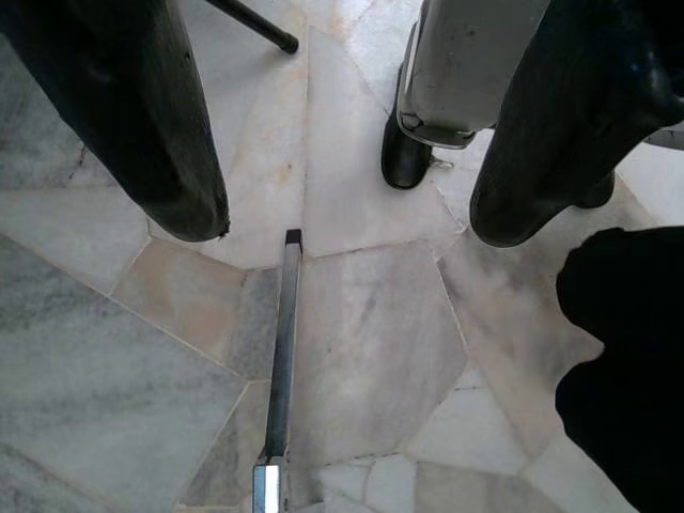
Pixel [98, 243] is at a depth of 63.0cm.
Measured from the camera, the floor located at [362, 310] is 63.2cm away.
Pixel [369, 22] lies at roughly 61.3cm from the camera.
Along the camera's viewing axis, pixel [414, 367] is 63.5cm out.
